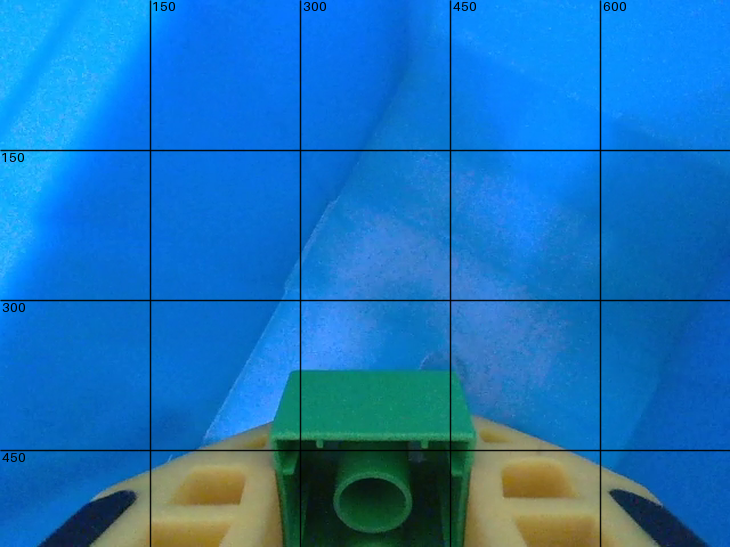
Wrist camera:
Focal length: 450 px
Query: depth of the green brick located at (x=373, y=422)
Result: 6.7 centimetres
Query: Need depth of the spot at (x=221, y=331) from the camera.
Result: 12.3 centimetres
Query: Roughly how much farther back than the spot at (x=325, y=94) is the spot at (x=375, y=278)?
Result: 5.0 centimetres
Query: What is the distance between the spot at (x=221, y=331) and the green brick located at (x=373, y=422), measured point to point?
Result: 6.9 centimetres
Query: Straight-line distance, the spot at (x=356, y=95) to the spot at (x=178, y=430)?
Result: 11.0 centimetres
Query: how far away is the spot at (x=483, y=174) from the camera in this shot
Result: 15.9 centimetres
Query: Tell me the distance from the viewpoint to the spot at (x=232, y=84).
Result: 7.3 centimetres
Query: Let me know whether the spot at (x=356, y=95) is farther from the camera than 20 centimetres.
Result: Nope
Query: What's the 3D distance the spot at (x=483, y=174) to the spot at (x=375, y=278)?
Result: 5.3 centimetres
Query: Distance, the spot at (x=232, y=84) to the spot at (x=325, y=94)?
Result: 3.9 centimetres
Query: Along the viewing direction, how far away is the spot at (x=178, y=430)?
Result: 12.9 centimetres
